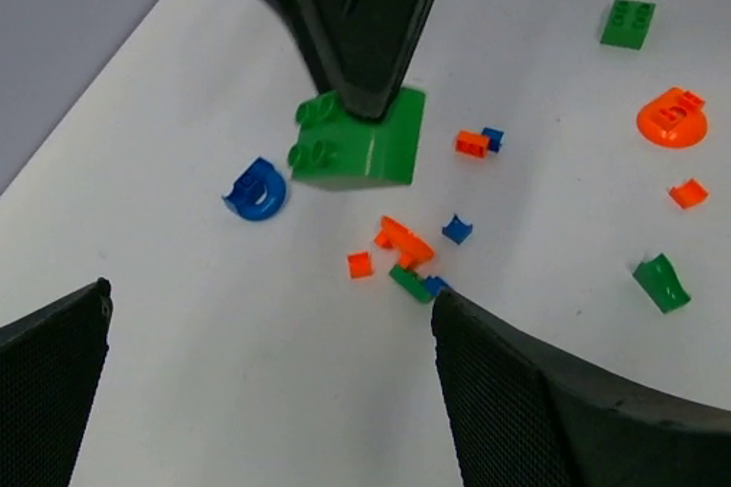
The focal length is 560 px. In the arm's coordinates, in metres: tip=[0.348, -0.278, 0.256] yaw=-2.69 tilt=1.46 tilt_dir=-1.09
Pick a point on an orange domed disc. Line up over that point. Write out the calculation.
Orange domed disc: pixel (672, 118)
Going straight down, the gripper lands at: (371, 466)
Error right in the picture ≈ 0.239 m
Error up in the picture ≈ 0.231 m
Picture right, in the arm's axes = (cos(yaw), sin(yaw)) = (cos(-2.69), sin(-2.69)) = (-0.900, -0.436)
Picture up, in the arm's axes = (-sin(yaw), cos(yaw)) = (0.436, -0.900)
Move = error right · picture right + error up · picture up = 0.239 · (-0.900, -0.436) + 0.231 · (0.436, -0.900) = (-0.114, -0.312) m
New position = tip + move = (0.348, -0.278) + (-0.114, -0.312) = (0.234, -0.590) m
Length of the move = √((-0.114)² + (-0.312)²) = 0.332 m
Lined up to begin with (within 0.02 m)? 0.332 ≥ 0.02, so no
